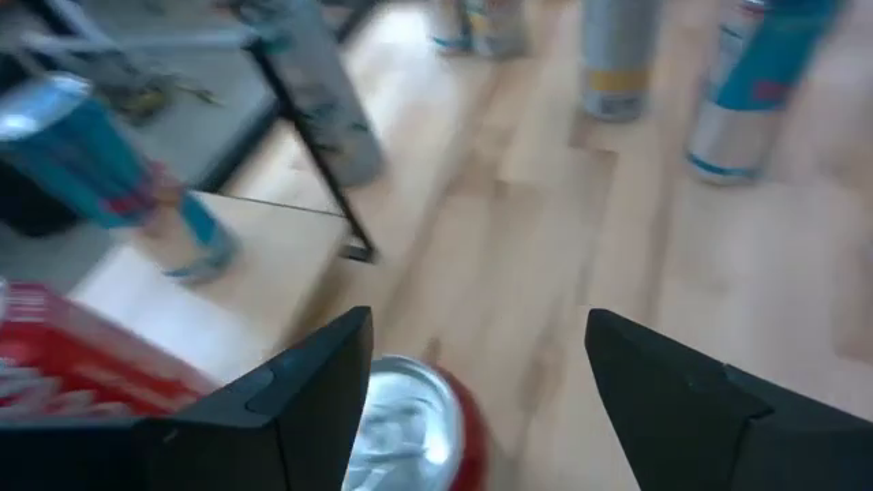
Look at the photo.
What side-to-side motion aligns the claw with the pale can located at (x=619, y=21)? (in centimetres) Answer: It comes to 11.4 centimetres right.
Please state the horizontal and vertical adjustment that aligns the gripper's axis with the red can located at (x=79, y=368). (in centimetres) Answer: You'd move 14.9 centimetres left and 4.5 centimetres down.
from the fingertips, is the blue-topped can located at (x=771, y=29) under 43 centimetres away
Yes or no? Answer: yes
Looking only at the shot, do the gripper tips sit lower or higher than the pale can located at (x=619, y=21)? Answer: The gripper tips are lower in the shot.
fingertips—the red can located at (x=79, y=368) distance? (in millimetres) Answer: I estimate 162 millimetres.
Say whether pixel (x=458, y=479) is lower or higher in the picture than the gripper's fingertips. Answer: Pixel (x=458, y=479) is lower in the picture.
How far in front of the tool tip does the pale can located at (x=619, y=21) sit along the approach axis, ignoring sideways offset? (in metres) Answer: Approximately 0.244 metres.
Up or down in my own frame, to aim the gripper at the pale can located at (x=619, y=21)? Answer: Move the gripper up.
